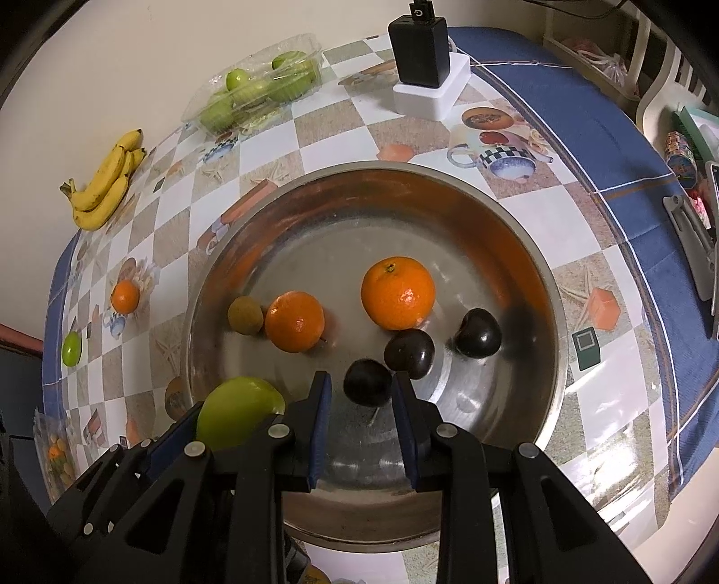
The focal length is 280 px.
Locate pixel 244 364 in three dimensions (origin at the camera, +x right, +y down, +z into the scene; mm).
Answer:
(-81, 39, 182)

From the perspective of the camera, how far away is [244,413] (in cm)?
11.6

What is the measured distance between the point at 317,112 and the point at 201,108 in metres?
0.18

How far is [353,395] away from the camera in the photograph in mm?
138

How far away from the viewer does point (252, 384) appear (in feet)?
0.42

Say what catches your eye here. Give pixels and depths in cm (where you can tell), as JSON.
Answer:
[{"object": "charger", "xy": [421, 46]}, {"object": "fruit tray", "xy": [256, 92], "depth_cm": 22.8}, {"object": "mango", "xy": [240, 414], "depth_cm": 11.5}]

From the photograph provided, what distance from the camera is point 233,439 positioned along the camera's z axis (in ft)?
0.37

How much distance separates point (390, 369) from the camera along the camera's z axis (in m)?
0.15

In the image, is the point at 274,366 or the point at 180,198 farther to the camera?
the point at 180,198

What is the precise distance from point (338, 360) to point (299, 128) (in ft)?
0.78

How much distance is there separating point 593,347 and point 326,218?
205mm

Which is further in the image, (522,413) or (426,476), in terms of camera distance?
(522,413)

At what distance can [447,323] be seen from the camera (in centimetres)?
15.9

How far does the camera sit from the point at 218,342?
0.18 metres

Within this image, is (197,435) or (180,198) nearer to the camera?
(197,435)

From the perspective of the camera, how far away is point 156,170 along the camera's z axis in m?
0.31

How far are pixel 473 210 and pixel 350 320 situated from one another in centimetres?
10.2

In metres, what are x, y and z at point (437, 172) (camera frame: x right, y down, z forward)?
(0.049, -0.084, 0.151)
